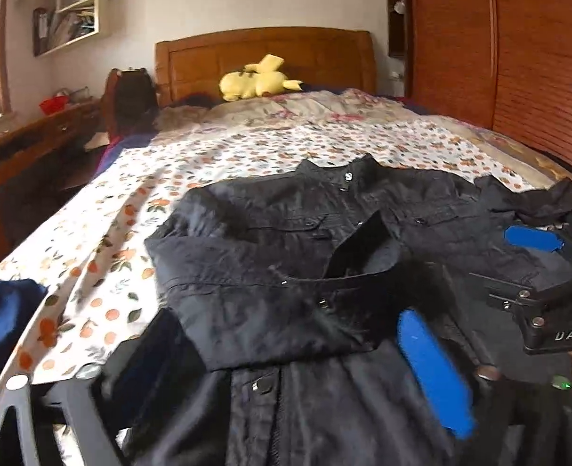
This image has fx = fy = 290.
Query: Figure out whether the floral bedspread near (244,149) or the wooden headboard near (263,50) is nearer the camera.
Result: floral bedspread
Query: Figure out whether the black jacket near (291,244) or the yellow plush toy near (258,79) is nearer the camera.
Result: black jacket
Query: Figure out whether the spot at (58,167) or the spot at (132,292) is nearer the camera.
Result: spot at (132,292)
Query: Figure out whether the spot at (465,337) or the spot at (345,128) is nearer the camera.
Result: spot at (465,337)
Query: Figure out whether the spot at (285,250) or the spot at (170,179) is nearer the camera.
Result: spot at (285,250)
